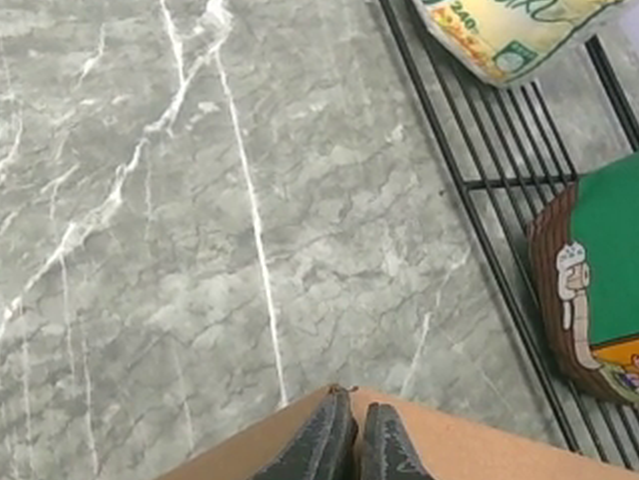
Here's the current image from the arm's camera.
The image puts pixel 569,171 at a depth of 462 mm.
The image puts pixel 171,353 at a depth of 286 mm.
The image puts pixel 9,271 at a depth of 270 mm.
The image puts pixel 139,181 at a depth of 312 mm.
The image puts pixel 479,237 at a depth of 388 mm.
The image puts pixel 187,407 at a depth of 280 mm.
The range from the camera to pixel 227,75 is 360 mm.
